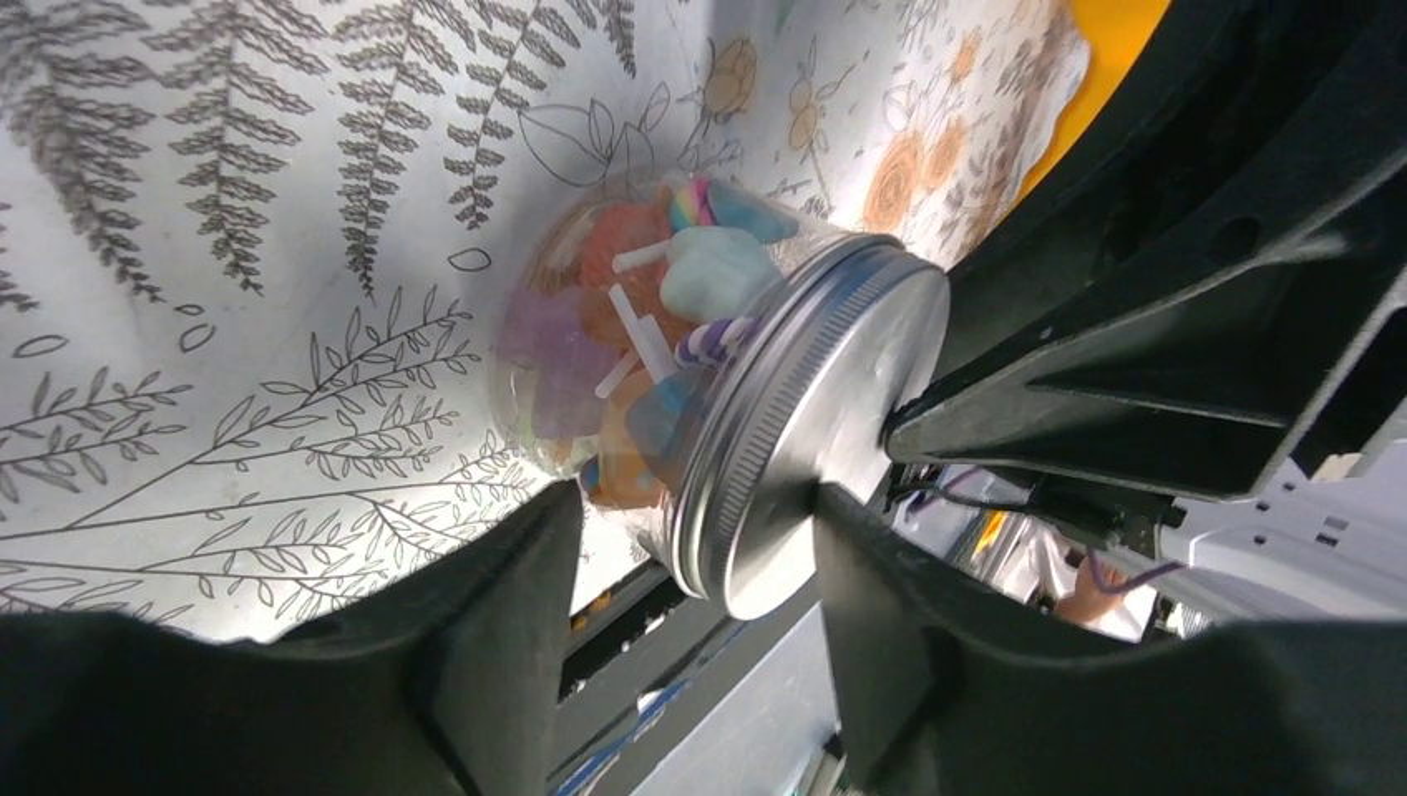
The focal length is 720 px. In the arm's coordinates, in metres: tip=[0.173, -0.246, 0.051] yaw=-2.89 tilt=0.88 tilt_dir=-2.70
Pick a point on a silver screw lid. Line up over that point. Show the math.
Silver screw lid: pixel (832, 431)
Where the gripper would land: (554, 404)
Gap right in the picture: about 0.012 m
Gap up in the picture: about 0.024 m, after correcting for the viewing angle (in raw pixels, the point is below the landing spot)
Picture right, in the arm's axes = (cos(yaw), sin(yaw)) = (cos(-2.89), sin(-2.89)) = (-0.969, -0.249)
Picture up, in the arm's axes = (-sin(yaw), cos(yaw)) = (0.249, -0.969)
Move = gap right * picture right + gap up * picture up = 0.012 * (-0.969, -0.249) + 0.024 * (0.249, -0.969) = (-0.006, -0.026) m
Goal = tip + move = (0.173, -0.246) + (-0.006, -0.026) = (0.167, -0.272) m
Distance to move = sqrt((-0.006)^2 + (-0.026)^2) = 0.027 m
Lined up to begin with (within 0.02 m)? 0.027 >= 0.02, so no
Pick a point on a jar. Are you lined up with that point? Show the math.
Jar: pixel (606, 355)
Where the gripper would land: (554, 404)
Gap right in the picture: about -0.008 m, after correcting for the viewing angle (in raw pixels, the point is right of the landing spot)
Gap up in the picture: about 0.034 m
Picture right, in the arm's axes = (cos(yaw), sin(yaw)) = (cos(-2.89), sin(-2.89)) = (-0.969, -0.249)
Picture up, in the arm's axes = (-sin(yaw), cos(yaw)) = (0.249, -0.969)
Move = gap right * picture right + gap up * picture up = -0.008 * (-0.969, -0.249) + 0.034 * (0.249, -0.969) = (0.016, -0.031) m
Goal = tip + move = (0.173, -0.246) + (0.016, -0.031) = (0.189, -0.277) m
Distance to move = sqrt(0.016^2 + (-0.031)^2) = 0.035 m
Lined up (within 0.02 m)? 0.035 >= 0.02, so no
